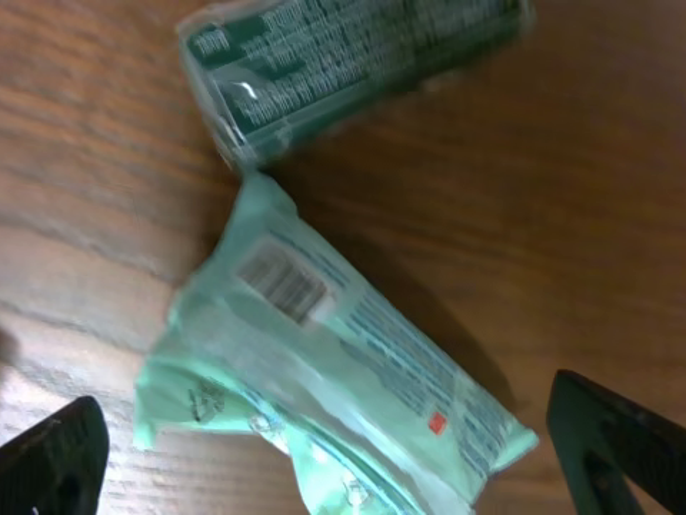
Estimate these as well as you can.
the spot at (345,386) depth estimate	0.125 m
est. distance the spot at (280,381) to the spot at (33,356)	0.079 m
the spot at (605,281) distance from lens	0.181 m
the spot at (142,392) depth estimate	0.112 m
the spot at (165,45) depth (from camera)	0.129 m
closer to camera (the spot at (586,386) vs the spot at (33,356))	The spot at (586,386)
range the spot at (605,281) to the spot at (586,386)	0.108 m
